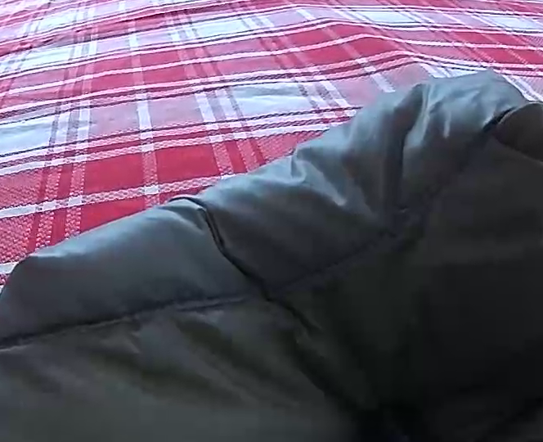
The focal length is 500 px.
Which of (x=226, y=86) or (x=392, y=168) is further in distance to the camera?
(x=226, y=86)

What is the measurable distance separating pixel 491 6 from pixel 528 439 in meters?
0.639

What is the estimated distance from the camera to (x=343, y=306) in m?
0.106

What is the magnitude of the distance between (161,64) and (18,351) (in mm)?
358

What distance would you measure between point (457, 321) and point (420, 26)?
47.1 cm

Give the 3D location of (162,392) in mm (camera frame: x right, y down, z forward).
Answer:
(-21, 34, 93)

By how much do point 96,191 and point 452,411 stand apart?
210mm

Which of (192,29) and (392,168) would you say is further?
(192,29)

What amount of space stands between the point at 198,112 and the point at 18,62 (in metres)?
0.250

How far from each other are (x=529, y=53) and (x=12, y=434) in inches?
21.32

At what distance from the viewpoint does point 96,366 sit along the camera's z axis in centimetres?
9.3

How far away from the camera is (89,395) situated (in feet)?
0.294

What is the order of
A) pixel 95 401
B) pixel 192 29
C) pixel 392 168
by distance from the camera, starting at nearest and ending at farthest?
pixel 95 401, pixel 392 168, pixel 192 29

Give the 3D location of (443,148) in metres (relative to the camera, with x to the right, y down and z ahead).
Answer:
(0.038, -0.016, 0.105)

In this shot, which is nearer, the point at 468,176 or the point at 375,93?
the point at 468,176

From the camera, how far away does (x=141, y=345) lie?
0.096 meters

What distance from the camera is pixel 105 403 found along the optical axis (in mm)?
90

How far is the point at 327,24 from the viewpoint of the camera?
1.597 ft

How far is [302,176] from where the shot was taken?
0.379ft

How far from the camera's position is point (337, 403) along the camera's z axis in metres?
0.107

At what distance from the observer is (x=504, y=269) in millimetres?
100

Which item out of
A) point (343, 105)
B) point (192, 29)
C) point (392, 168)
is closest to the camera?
point (392, 168)

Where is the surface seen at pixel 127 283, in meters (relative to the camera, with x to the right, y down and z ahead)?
(-0.030, 0.013, 0.101)
